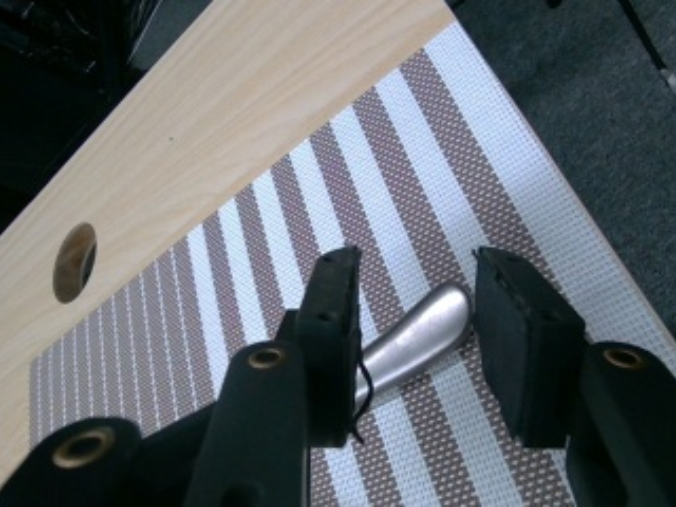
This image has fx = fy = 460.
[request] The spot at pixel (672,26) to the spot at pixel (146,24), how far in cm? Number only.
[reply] 175.0
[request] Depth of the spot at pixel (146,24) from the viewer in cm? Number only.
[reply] 179.8
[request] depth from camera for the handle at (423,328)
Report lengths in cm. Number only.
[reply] 13.3
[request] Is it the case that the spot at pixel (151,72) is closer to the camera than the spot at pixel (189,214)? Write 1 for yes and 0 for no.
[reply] 0
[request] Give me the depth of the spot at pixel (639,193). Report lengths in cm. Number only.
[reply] 67.6
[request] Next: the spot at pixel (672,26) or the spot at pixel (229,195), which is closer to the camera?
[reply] spot at pixel (229,195)
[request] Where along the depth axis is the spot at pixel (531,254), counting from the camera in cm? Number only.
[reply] 12.5
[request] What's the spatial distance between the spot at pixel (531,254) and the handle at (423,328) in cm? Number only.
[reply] 3.7
